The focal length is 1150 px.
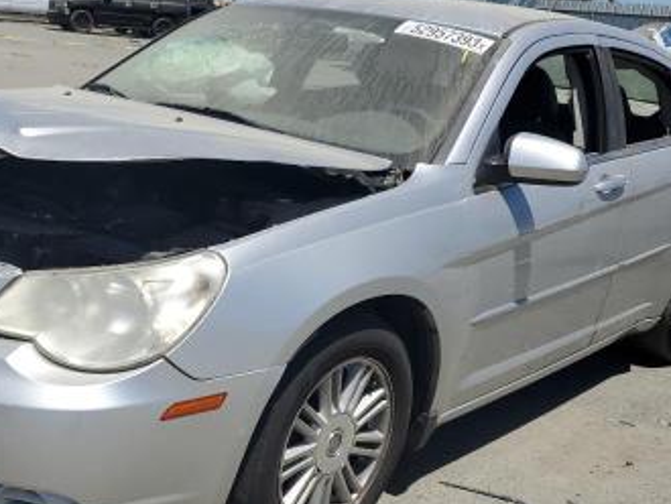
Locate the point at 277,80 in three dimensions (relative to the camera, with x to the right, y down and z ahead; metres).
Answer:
(-0.22, -0.64, 4.33)

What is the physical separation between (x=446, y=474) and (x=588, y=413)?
112cm

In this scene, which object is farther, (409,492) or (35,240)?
(409,492)

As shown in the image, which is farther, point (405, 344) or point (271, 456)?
point (405, 344)

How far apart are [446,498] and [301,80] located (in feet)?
5.23

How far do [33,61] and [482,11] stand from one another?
15.8 m

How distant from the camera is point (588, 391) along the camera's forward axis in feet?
17.8

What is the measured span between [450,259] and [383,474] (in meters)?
0.70

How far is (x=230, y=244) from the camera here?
9.84 ft

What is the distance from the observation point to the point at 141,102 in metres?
4.36

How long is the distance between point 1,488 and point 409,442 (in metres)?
1.50

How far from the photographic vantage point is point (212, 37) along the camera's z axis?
4.71 metres

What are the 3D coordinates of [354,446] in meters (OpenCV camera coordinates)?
(0.06, 0.58, 3.46)

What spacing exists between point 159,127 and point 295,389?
950mm

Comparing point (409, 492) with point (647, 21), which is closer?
point (409, 492)

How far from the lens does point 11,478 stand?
271 centimetres

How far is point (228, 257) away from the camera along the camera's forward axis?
9.68 ft

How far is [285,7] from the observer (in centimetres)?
481

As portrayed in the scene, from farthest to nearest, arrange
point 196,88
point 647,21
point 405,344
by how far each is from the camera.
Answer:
point 647,21 → point 196,88 → point 405,344

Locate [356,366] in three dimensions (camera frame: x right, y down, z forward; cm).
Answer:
(6, 34, 338)

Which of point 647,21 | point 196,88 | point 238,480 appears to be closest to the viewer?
point 238,480

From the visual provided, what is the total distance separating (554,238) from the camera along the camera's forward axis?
4201mm

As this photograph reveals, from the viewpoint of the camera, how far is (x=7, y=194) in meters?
3.49
